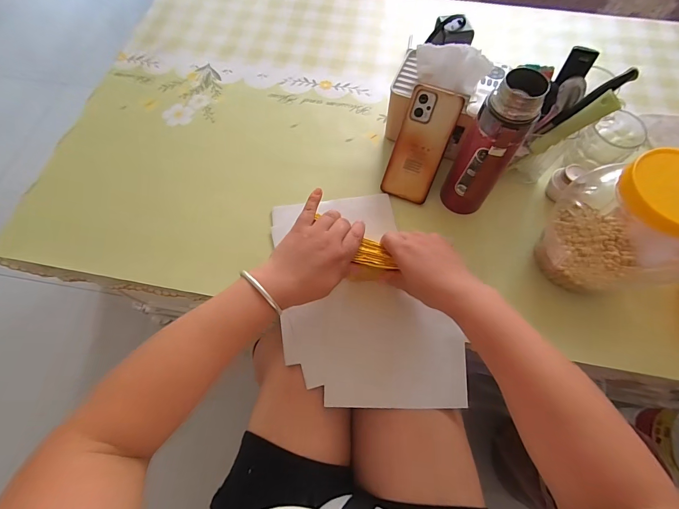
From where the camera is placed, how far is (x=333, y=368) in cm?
45.1

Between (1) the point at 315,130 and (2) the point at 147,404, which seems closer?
(2) the point at 147,404

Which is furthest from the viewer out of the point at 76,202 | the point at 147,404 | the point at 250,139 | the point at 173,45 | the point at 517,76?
the point at 173,45

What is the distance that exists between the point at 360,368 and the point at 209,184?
1.300ft

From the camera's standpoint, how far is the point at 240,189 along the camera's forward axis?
59.8 centimetres

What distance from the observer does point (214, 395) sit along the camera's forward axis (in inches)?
20.31

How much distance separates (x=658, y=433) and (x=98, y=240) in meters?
1.122

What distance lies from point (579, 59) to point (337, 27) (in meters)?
0.498

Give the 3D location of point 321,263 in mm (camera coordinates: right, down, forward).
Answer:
(-20, 10, 383)

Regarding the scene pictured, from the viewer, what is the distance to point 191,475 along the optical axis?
47.2 cm

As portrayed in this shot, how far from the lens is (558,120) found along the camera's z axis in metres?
0.485

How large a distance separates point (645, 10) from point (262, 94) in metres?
1.252

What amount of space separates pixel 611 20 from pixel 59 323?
1.730m

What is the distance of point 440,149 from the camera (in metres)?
0.507

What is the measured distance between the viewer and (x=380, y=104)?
0.637 m

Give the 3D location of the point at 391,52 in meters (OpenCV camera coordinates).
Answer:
(0.106, -0.410, 0.685)

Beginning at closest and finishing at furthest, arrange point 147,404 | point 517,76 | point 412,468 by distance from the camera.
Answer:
point 147,404
point 517,76
point 412,468

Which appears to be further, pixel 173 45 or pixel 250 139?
pixel 173 45

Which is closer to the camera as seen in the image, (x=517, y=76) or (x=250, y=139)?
(x=517, y=76)

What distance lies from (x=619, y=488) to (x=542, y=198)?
42.2cm

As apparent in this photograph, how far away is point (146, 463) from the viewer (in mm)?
315

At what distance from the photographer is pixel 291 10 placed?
76.5cm

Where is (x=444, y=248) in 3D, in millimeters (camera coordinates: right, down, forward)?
(124, -8, 399)
